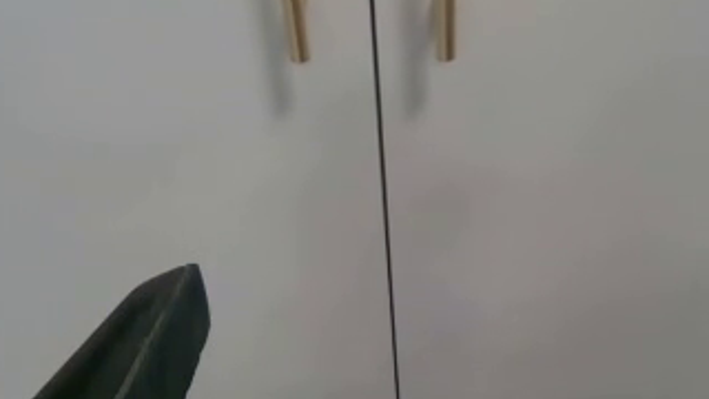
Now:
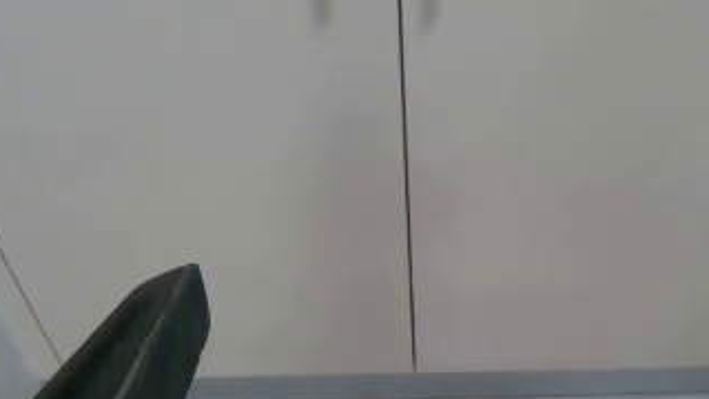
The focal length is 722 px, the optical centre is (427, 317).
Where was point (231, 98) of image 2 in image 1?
[174, 198]
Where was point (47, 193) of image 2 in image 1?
out of view
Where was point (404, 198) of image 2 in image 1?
[387, 304]
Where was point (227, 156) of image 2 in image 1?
[172, 260]
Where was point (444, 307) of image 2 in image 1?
out of view
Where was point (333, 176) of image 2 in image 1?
[302, 281]
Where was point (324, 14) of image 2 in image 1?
[284, 103]
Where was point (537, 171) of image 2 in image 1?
[546, 276]
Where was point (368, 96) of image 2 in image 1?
[342, 195]
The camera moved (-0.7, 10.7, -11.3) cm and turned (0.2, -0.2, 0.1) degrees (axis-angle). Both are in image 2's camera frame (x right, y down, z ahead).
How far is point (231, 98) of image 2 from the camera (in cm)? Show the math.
Same point in image 1: (174, 198)
Lens distortion: small
Corrected for the turn = (174, 198) rotated by (-0.2, 0.2, -0.1) degrees = (177, 201)
Shift in y = 201 - 98 = 103 px
Pixels from centre = 201 - 317 = -116 px
Depth = (focal length * move down - pixels from centre * move ahead) / shift = (722 * 10.7 - (-116) * (-11.3)) / 103 = (7725.4 - 1310.8) / 103 = 6414.6 / 103 = 62.3 cm
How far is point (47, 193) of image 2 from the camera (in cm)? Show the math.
Same point in image 1: out of view, so can't triangulate
Depth: about 68.3 cm
